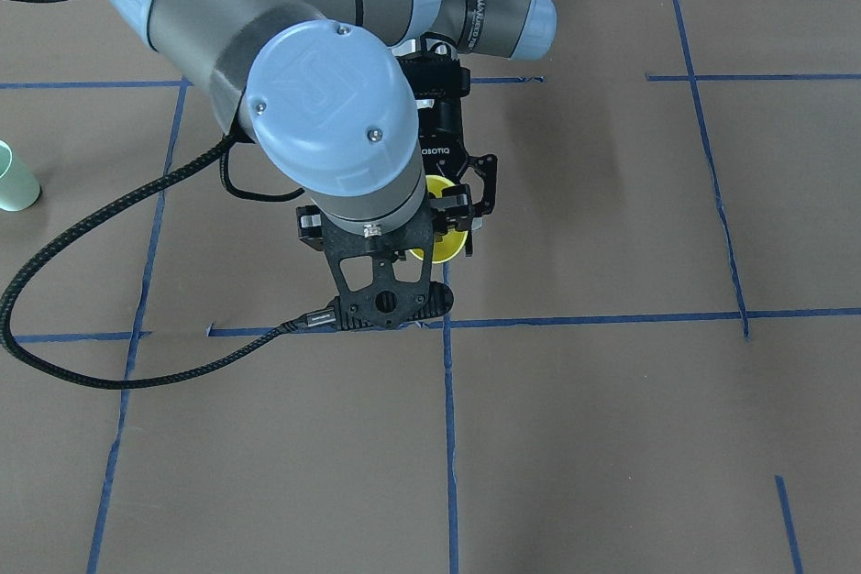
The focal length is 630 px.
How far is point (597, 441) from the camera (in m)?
0.782
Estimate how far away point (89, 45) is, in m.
0.999
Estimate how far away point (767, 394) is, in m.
0.814
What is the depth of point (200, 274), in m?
0.849
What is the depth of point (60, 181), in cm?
89.2
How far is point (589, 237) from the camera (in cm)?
89.5
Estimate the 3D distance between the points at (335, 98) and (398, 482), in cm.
57.9
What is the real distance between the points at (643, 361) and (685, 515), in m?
0.188
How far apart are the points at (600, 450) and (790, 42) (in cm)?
75.7
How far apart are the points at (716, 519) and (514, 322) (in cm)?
33.7
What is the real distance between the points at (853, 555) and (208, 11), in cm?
85.9
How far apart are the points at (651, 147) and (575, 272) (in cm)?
24.4
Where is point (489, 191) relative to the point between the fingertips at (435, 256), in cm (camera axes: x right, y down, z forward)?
5.6, -6.7, 0.2
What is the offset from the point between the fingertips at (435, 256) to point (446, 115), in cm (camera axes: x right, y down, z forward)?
1.2, -14.4, -0.6
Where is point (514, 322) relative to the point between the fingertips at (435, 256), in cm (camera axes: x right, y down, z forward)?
8.9, 9.0, 19.1
